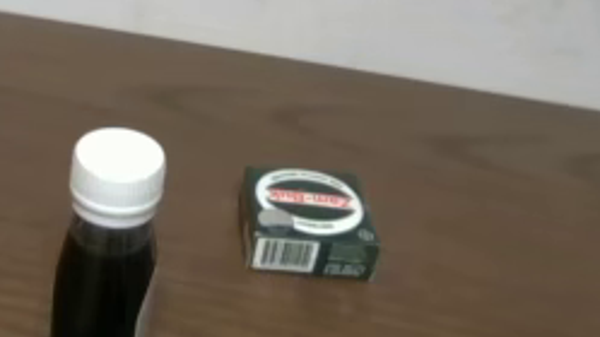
- Depth comparison between the small black bottle and the small dark green box: which is farther?
= small dark green box
- How wide is the small dark green box, so I know how far to open the claw in cm? Leave out the unit.
= 6.6
